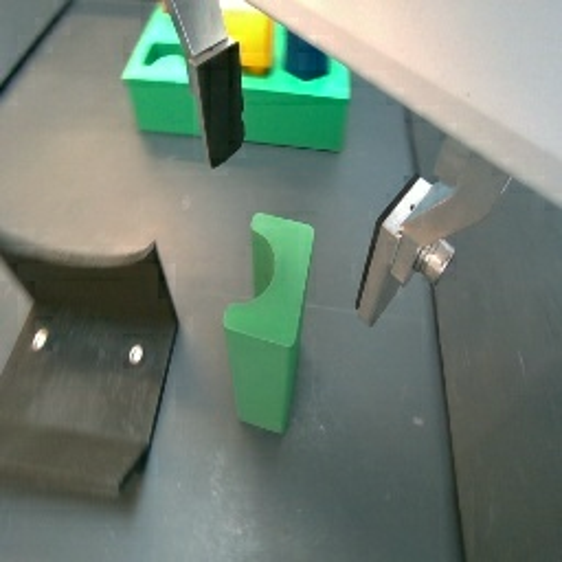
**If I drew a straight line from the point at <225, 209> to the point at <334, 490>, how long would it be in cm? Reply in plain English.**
It comes to 21.0 cm.

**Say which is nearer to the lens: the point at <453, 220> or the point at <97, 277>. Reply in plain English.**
Going with the point at <453, 220>.

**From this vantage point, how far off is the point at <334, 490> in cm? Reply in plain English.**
That's 22.5 cm.

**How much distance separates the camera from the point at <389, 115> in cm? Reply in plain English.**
40.7 cm.

